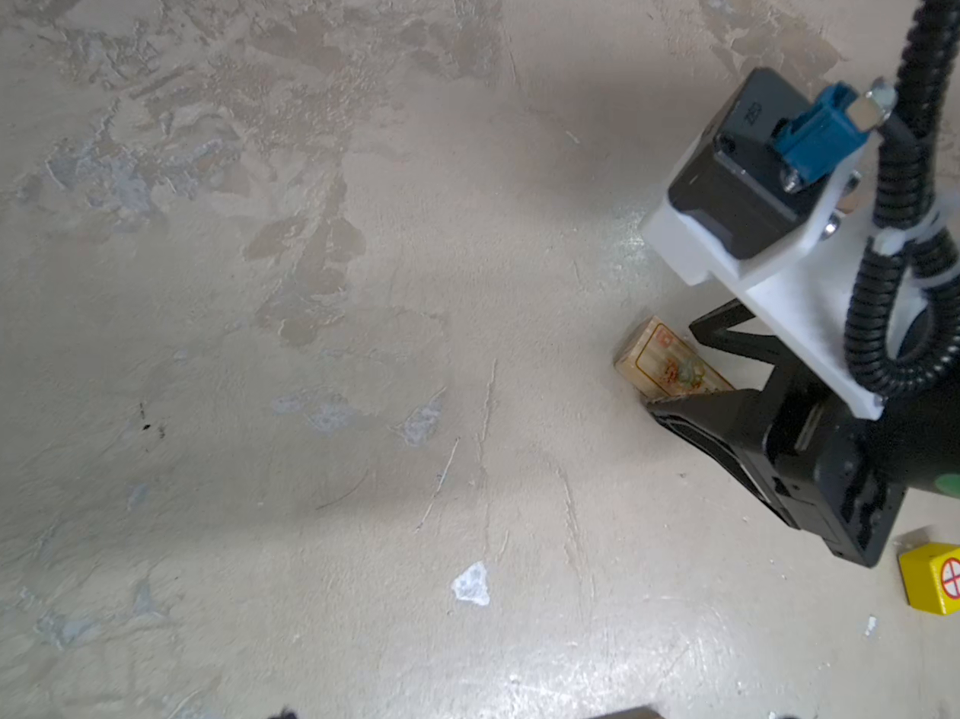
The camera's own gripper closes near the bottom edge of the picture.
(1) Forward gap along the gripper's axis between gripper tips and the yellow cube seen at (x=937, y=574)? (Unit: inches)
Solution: 5.8
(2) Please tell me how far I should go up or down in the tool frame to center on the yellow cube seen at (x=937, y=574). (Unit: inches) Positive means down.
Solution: 4.5
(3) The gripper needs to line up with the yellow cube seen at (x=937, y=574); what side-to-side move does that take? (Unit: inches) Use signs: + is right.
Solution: 8.7
